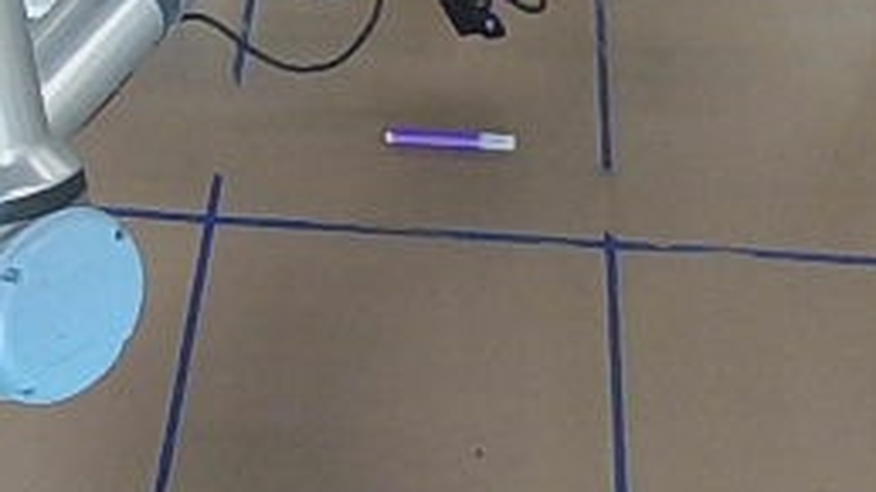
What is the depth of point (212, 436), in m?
1.117
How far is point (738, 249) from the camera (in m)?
1.236
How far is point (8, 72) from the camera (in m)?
0.682
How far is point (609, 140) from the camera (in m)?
1.316
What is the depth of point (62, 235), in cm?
69.0
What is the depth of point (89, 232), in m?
0.707
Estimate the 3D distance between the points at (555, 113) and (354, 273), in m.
0.298
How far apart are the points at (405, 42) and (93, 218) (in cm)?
75.1
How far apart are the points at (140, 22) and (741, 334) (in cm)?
63.0
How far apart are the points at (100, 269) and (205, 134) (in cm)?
61.4
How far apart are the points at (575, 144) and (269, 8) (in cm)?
38.9
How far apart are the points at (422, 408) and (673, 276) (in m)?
0.290
